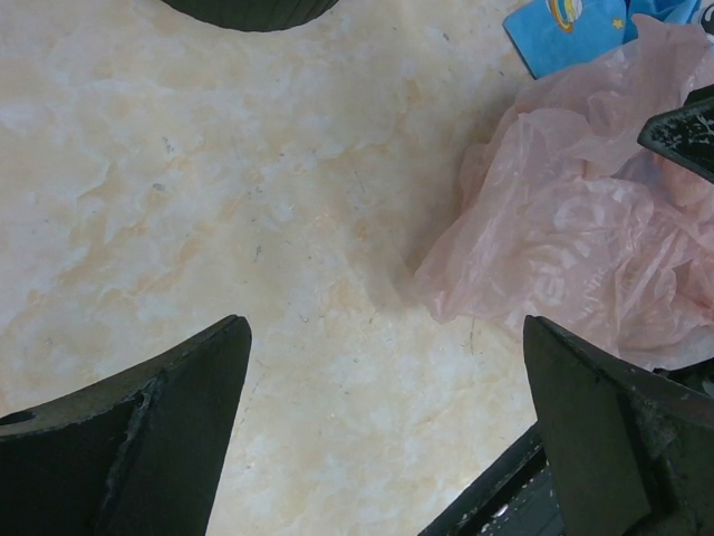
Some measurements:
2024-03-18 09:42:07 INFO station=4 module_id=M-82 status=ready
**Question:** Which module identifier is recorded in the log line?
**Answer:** M-82

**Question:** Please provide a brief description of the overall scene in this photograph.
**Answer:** The photograph looks down on a glossy, cream-coloured surface with a marbled tan pattern. A crumpled, translucent pink plastic bag lies on the right, with a bright blue item partly visible above it. Dark gripper fingers intrude from the lower corners, and the curved edge of a dark object appears at the top.

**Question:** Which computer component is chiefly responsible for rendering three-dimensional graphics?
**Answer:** The graphics processing unit (GPU)

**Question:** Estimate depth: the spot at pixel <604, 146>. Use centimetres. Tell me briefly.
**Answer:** Somewhere near 29.0 centimeters.

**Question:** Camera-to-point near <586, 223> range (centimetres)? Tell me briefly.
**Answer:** About 35.6 centimeters.

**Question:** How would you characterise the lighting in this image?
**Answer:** The lighting is soft and fairly even, with a gentle shadow beside the crumpled plastic.

